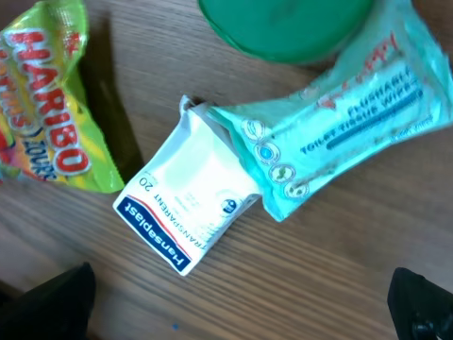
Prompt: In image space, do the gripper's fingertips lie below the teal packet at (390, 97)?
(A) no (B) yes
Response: B

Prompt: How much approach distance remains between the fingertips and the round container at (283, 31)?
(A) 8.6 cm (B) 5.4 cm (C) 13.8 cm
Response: B

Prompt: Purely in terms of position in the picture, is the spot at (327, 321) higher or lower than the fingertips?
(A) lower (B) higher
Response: A

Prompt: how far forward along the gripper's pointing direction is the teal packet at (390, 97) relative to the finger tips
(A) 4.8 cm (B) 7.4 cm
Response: B

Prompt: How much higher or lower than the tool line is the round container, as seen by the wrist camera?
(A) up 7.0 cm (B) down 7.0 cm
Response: A

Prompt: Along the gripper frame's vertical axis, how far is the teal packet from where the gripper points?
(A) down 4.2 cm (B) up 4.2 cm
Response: B

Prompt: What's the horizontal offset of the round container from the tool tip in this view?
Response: right 1.5 cm

